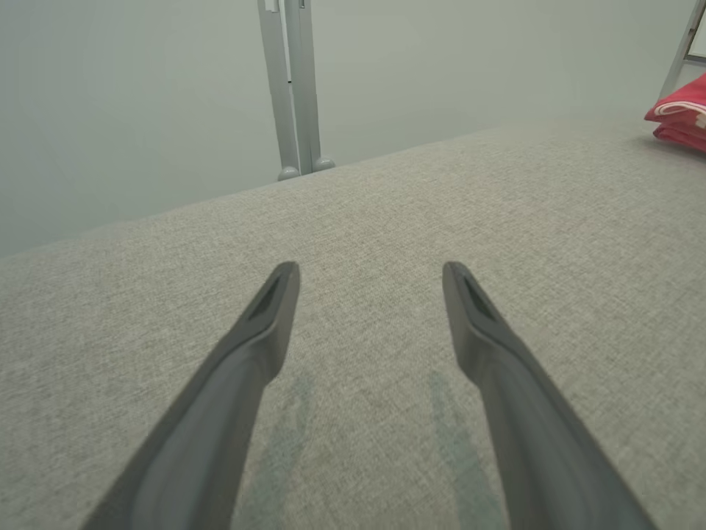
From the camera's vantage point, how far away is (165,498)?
0.053 m

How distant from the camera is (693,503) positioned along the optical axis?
93mm

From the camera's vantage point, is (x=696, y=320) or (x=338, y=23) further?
(x=338, y=23)

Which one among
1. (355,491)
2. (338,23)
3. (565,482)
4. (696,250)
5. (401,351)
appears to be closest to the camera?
(565,482)

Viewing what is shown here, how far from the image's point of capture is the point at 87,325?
0.501ft

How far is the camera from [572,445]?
0.190ft

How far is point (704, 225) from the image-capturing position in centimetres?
20.3

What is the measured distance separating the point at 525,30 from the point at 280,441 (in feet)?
2.959

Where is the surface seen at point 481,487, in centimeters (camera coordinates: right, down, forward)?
(3.6, 6.2, 9.9)

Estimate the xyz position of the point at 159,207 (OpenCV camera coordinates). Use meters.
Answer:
(-0.286, -0.085, 0.529)

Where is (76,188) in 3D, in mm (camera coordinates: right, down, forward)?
(-361, -99, 461)

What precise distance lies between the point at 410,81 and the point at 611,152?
0.442 metres

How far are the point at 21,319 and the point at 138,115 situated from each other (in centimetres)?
39.2

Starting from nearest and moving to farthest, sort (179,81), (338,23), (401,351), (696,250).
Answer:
1. (401,351)
2. (696,250)
3. (179,81)
4. (338,23)

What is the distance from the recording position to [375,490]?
3.92 inches

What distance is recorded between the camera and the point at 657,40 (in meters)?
0.915

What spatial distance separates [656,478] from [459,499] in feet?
0.191

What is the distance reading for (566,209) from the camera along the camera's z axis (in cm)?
21.6

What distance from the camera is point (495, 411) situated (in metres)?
0.073

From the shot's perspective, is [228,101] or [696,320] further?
[228,101]

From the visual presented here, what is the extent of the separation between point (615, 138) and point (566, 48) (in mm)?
652

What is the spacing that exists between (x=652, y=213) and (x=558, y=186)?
0.187 feet

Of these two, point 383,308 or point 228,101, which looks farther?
point 228,101
